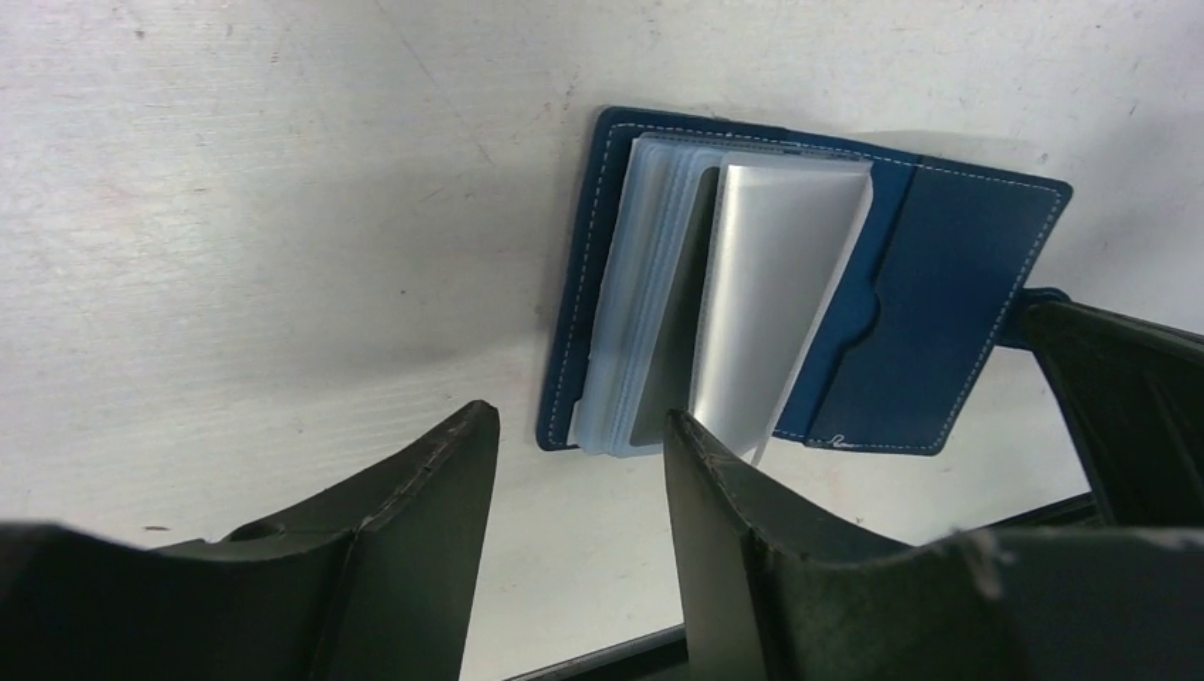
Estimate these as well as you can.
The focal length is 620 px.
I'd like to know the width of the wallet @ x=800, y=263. 3.9 in
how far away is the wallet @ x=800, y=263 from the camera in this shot 6.5 in
